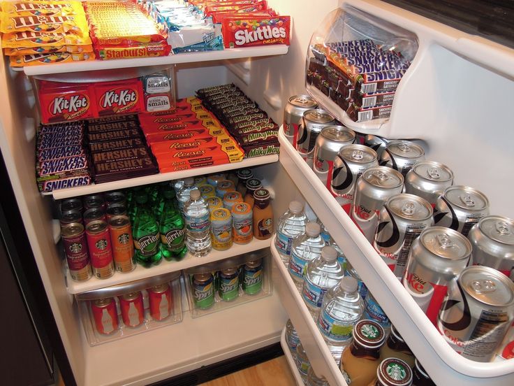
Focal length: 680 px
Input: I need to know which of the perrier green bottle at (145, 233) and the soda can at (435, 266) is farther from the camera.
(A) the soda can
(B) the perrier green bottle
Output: (B) the perrier green bottle
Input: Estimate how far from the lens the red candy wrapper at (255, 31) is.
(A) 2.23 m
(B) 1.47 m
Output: (B) 1.47 m
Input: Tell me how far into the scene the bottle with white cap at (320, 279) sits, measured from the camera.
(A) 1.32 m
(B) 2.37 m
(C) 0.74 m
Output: (A) 1.32 m
